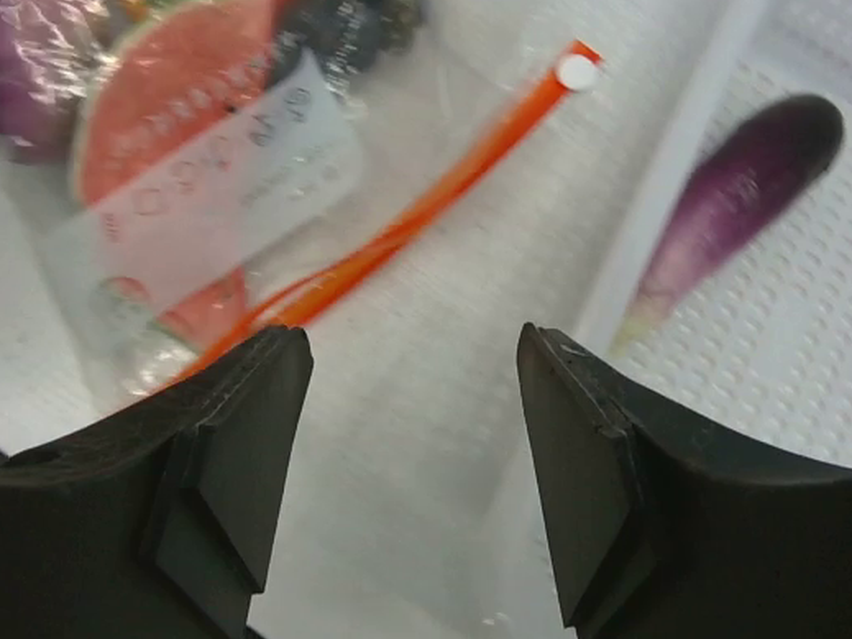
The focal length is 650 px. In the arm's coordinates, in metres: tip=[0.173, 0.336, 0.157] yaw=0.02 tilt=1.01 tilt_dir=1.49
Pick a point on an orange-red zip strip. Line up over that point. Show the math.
Orange-red zip strip: at (499, 130)
Where the gripper would land: (354, 334)
Offset right in the picture ~ 0.071 m
Offset up in the picture ~ 0.102 m
Picture right, in the arm's axes = (cos(yaw), sin(yaw)) = (cos(0.02), sin(0.02)) = (1.000, 0.020)
Picture up, in the arm's axes = (-sin(yaw), cos(yaw)) = (-0.020, 1.000)
Move = offset right * picture right + offset up * picture up = 0.071 * (1.000, 0.020) + 0.102 * (-0.020, 1.000) = (0.069, 0.103) m
Goal = tip + move = (0.173, 0.336) + (0.069, 0.103) = (0.242, 0.439) m
Distance to move = sqrt(0.069**2 + 0.103**2) = 0.124 m
Lined up already (within 0.02 m)? 0.124 >= 0.02, so no
